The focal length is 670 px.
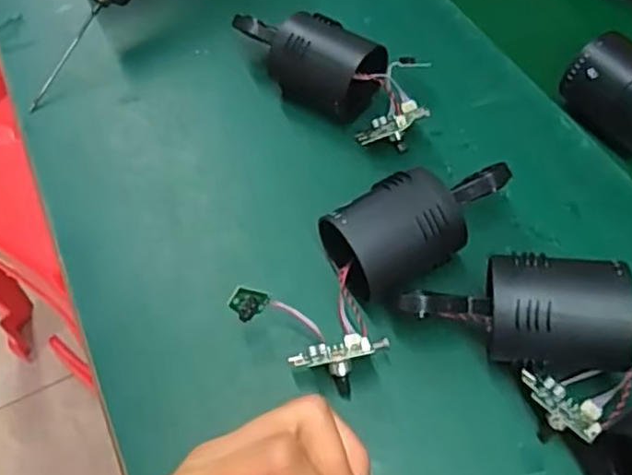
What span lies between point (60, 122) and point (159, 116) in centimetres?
7.4

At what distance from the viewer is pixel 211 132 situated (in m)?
0.469

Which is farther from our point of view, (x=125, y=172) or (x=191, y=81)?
(x=191, y=81)

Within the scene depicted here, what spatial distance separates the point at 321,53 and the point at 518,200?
0.158m

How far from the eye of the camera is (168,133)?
1.529 feet

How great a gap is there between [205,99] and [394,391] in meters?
0.252

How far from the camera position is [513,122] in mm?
460

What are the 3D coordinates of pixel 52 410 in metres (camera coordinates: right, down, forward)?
(-0.447, 0.287, 1.137)

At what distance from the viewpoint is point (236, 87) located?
49.0 cm

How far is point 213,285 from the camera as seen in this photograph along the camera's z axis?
399 millimetres

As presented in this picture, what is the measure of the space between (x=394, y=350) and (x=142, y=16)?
348 mm

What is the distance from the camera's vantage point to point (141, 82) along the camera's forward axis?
0.495m

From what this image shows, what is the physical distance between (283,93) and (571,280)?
0.241 metres

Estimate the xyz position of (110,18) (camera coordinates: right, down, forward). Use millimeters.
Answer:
(-169, -180, 523)

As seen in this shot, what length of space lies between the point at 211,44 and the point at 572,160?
0.280m

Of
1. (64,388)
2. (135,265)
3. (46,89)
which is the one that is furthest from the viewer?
(64,388)

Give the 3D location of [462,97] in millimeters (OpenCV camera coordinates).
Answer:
(104, -102, 472)

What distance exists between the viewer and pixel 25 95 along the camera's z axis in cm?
48.2

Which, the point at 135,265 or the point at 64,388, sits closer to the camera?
the point at 135,265

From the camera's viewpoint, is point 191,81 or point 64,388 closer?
point 191,81

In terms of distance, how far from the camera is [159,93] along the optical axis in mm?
487

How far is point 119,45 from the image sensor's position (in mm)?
516

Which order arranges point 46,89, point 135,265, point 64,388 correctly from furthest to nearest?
1. point 64,388
2. point 46,89
3. point 135,265
